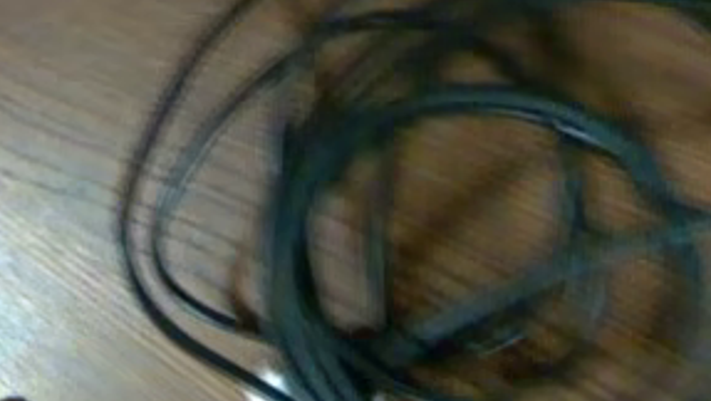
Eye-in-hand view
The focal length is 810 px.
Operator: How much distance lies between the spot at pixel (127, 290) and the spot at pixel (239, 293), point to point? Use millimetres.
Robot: Approx. 33 millimetres.
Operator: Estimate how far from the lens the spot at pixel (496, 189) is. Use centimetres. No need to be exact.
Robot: Approx. 18 centimetres.
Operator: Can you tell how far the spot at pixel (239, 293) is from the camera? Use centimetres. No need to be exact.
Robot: Approx. 20 centimetres.
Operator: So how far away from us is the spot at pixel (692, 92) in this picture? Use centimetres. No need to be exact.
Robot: Approx. 16 centimetres.
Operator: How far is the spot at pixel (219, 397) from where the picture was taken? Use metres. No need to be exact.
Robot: Approx. 0.20 metres.
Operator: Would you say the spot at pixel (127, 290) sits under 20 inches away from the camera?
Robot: Yep.
